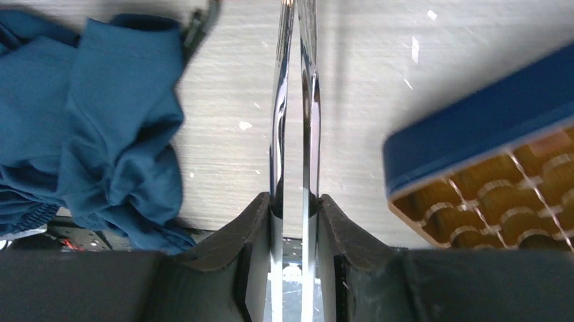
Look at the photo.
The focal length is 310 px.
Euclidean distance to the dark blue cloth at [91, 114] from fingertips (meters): 0.201
